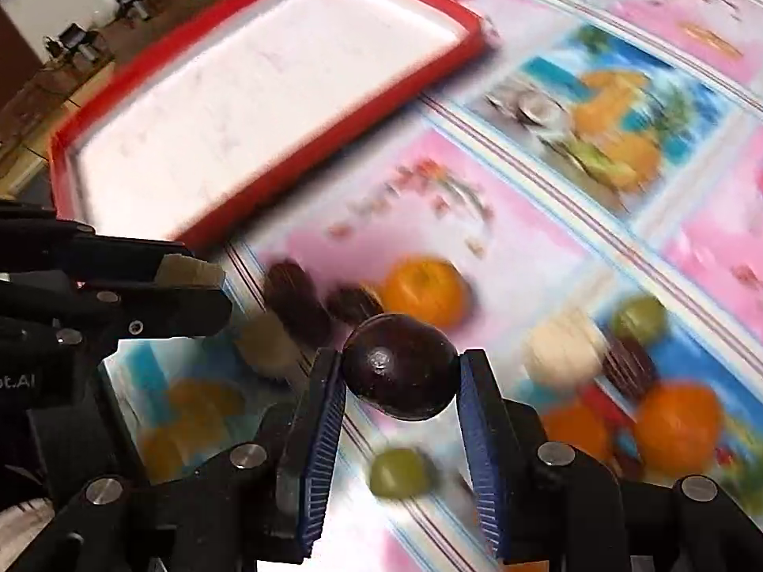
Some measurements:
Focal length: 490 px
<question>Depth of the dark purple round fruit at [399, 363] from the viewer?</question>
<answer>110 mm</answer>
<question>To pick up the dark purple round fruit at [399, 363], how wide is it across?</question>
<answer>29 mm</answer>
